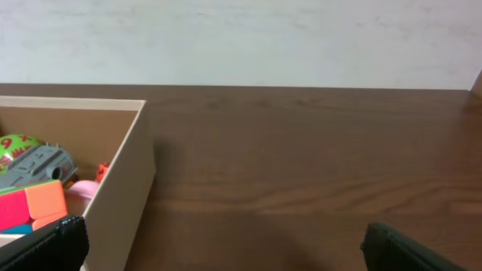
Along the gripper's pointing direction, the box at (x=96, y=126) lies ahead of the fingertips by 24.4 cm.
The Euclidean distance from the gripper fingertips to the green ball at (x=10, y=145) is 31.2 cm.
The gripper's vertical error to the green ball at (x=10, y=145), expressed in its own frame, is 6.9 cm down.
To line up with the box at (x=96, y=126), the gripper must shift left.
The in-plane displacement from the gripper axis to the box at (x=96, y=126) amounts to 14.9 cm left and 6.4 cm down.
